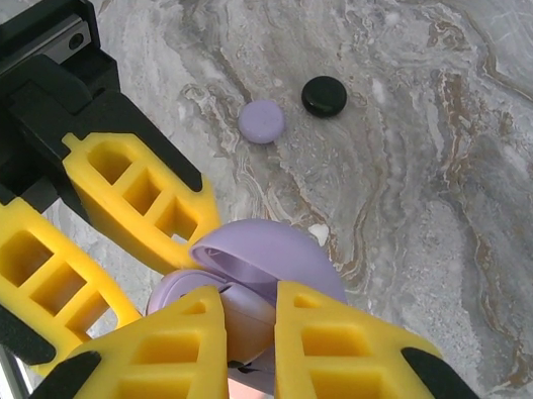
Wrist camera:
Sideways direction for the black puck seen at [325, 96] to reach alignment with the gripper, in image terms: left.
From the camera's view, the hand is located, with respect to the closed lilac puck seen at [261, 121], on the left.
